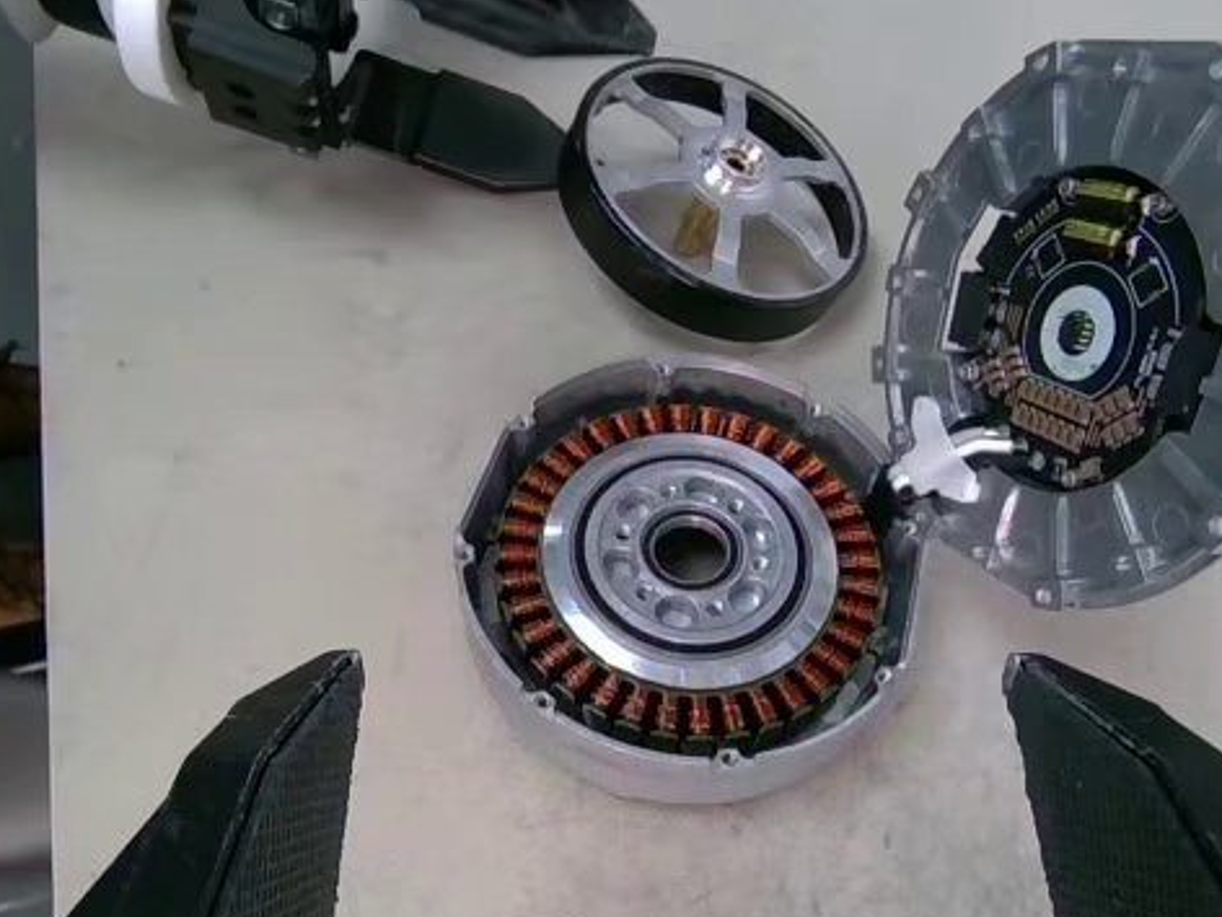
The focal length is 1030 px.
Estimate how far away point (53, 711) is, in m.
0.202
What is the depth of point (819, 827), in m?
0.197
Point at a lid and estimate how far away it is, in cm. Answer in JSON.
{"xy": [1114, 278], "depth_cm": 16.3}
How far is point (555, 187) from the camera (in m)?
0.288
